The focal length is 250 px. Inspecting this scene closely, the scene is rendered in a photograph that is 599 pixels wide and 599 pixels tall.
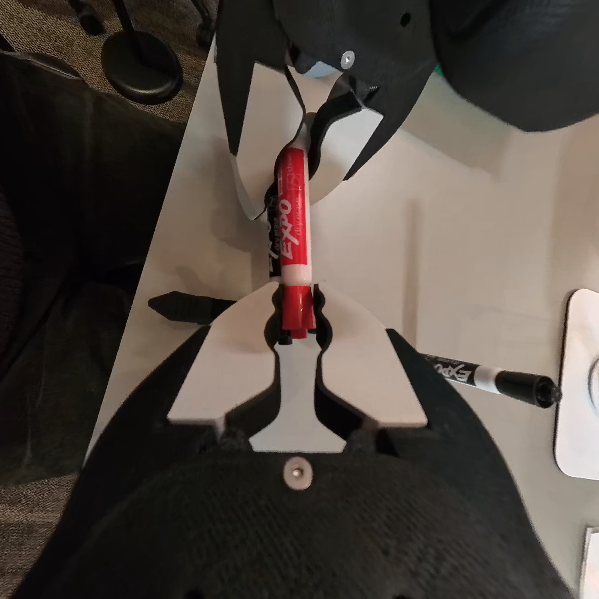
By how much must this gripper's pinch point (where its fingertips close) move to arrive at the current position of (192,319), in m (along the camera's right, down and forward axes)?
(-0.078, 0.022, 0.038)

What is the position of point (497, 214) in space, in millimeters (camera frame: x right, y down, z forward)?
(234, -101, 298)

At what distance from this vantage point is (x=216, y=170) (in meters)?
0.220

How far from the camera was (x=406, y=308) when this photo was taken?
0.850ft

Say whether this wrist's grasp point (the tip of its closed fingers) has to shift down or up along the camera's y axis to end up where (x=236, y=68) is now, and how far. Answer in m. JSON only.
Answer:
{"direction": "up", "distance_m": 0.084}

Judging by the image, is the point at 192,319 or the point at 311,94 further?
the point at 311,94

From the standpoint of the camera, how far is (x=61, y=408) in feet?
0.777

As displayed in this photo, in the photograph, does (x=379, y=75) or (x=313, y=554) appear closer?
(x=313, y=554)

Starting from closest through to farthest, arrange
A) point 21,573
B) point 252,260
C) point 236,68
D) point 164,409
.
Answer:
point 164,409 < point 236,68 < point 252,260 < point 21,573

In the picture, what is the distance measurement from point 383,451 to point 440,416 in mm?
18

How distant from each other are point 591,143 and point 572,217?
0.121m

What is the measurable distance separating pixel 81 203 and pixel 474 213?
43.0 centimetres

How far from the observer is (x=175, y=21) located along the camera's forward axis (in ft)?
2.973

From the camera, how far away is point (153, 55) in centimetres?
83.7

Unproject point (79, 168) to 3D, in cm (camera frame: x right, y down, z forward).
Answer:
(-22.4, -13.4, 25.6)

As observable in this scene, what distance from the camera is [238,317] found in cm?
10.1

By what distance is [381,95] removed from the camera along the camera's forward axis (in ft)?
0.390

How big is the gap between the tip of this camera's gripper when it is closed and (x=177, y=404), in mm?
92

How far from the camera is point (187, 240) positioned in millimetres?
210

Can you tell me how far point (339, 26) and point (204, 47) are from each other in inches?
48.98

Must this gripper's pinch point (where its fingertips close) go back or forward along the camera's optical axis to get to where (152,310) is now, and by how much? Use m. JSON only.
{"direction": "forward", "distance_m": 0.054}

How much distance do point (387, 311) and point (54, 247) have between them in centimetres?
33.3

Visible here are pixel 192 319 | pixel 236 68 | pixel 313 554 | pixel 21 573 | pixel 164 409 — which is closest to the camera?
pixel 313 554

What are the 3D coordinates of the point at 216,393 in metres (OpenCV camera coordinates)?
(-0.023, 0.026, 0.071)

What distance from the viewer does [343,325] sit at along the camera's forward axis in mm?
98

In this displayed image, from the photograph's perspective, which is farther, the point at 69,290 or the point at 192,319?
the point at 69,290

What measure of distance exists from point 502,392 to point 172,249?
0.849 ft
